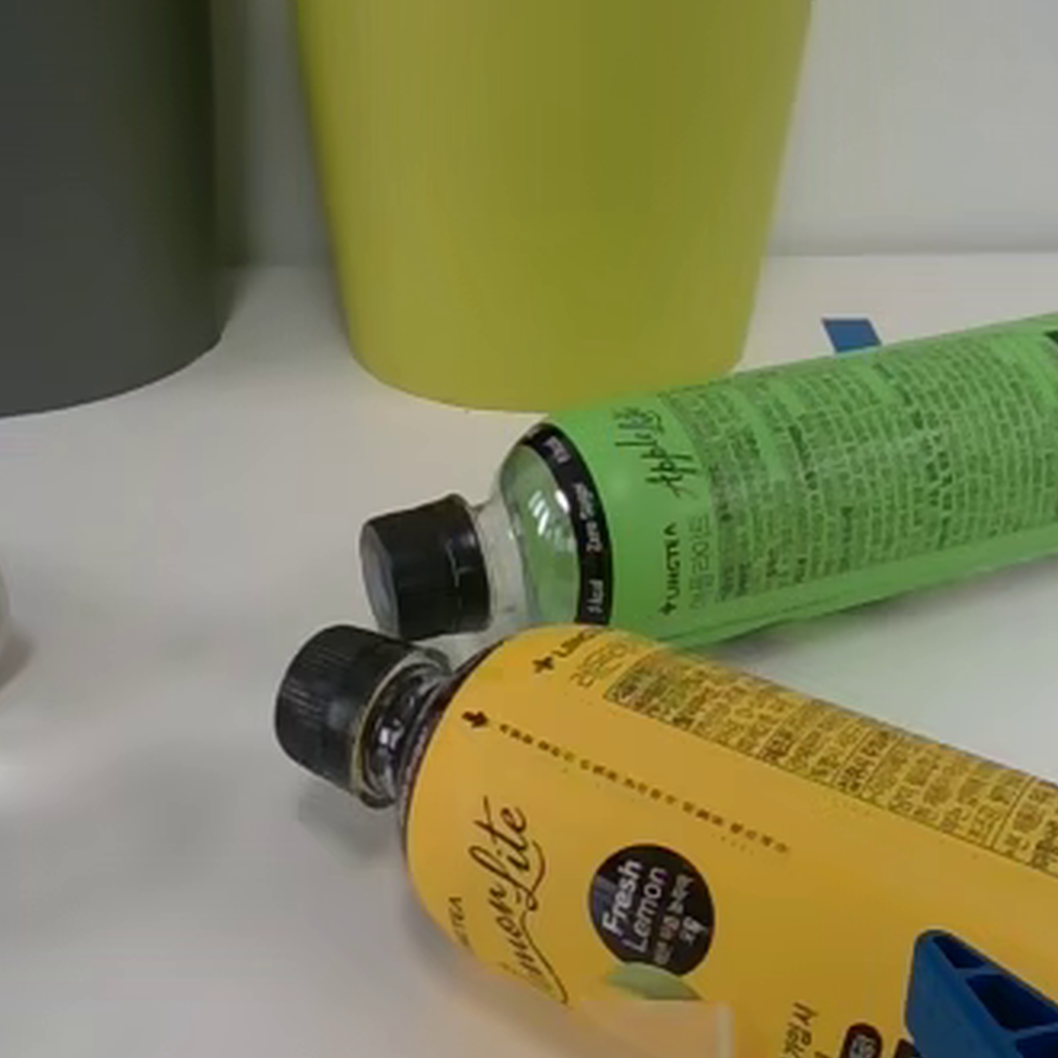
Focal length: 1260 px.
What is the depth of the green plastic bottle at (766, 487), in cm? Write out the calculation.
Real size ≈ 6.1 cm
Edges: (740, 374), (798, 621)
Size in pixels = √((798 - 740)² + (621 - 374)²) = 254 px
Depth = focal length × real size / size in pixels = 1260 × 6.1 / 254 = 30.3 cm
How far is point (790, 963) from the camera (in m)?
0.171
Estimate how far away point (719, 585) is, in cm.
28.3
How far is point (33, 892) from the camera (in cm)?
25.5
